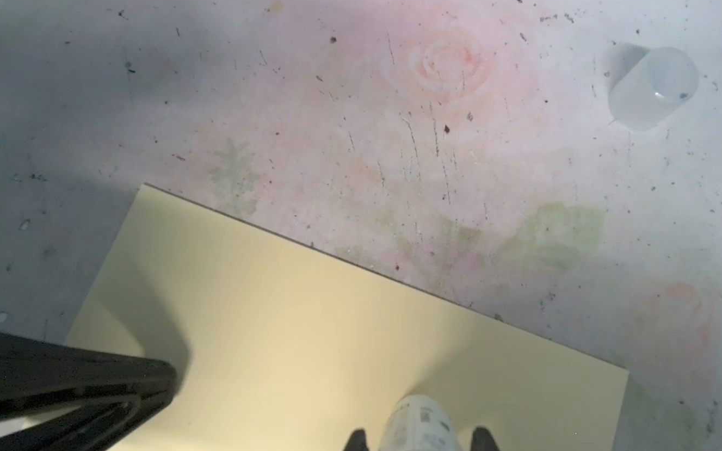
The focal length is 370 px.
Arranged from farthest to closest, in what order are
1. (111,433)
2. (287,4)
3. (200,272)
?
(287,4), (200,272), (111,433)

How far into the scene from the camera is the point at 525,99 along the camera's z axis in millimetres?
168

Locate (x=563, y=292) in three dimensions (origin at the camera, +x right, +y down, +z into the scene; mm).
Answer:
(88, 27, 147)

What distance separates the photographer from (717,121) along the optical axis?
155 mm

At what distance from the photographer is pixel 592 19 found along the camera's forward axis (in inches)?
6.82

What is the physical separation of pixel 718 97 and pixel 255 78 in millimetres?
224

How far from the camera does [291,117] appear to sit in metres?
0.18

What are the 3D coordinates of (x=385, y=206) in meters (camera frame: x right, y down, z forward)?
(0.012, -0.007, 0.164)

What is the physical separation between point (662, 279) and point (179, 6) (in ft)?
0.84

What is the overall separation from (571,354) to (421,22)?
0.16 metres

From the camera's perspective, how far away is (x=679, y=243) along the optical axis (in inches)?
5.73

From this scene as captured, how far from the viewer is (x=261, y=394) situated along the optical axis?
152mm

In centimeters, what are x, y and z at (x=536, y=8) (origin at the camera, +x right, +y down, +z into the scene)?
(8.9, -10.2, 17.8)

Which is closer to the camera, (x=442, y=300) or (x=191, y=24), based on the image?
(x=442, y=300)

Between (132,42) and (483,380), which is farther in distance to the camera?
(132,42)

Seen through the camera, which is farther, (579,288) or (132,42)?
(132,42)

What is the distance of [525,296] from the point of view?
149 millimetres

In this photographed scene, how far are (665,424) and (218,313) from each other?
7.43 inches

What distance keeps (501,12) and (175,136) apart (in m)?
0.17

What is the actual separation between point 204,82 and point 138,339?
110mm

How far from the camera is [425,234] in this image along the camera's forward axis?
0.522 ft

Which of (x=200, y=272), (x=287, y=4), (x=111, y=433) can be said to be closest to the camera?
(x=111, y=433)

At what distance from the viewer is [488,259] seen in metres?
0.15
